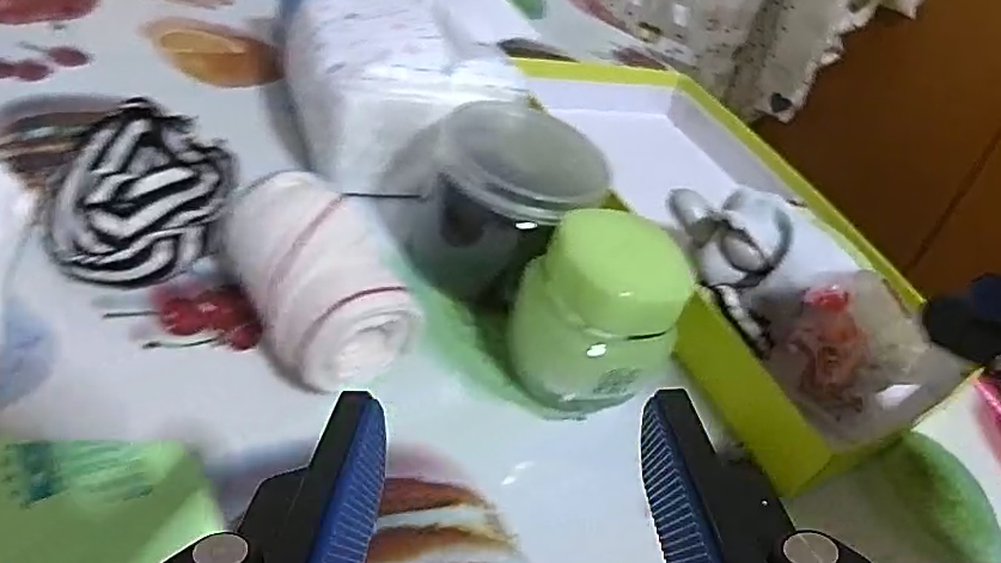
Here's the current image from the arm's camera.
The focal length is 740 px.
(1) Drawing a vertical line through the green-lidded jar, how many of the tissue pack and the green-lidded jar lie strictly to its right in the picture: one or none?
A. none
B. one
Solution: A. none
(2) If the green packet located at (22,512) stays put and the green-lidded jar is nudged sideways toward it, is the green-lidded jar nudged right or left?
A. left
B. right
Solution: A. left
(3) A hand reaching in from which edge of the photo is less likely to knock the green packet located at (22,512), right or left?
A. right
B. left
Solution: A. right
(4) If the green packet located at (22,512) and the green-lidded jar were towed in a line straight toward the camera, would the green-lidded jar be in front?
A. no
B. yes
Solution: A. no
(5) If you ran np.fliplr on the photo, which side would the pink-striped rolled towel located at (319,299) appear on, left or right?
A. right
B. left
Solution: A. right
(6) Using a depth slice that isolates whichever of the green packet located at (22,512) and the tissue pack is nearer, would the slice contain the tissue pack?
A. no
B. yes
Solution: A. no
